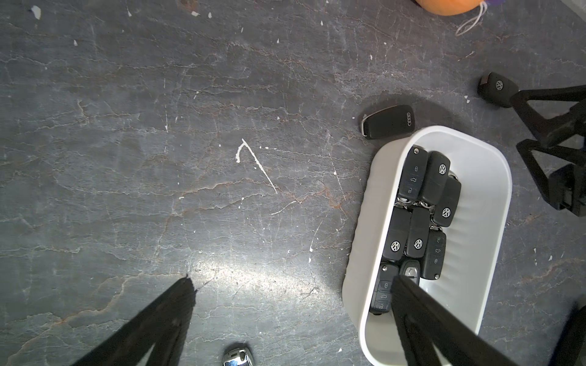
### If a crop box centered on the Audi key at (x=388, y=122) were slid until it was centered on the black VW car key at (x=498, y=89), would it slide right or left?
Right

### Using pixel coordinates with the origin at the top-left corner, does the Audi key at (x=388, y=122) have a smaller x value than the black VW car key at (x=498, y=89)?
Yes

